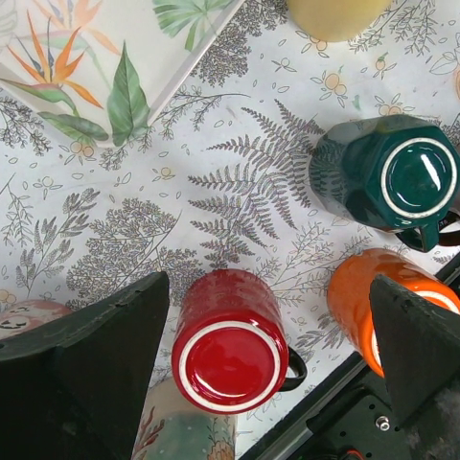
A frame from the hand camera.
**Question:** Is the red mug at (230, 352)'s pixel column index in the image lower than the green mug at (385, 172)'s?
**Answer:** yes

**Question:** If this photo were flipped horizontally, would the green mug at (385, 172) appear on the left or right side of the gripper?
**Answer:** left

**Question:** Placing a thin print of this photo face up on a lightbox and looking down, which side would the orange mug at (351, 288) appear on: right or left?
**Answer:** right

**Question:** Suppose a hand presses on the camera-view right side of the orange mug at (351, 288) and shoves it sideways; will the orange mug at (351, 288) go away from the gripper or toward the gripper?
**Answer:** toward the gripper

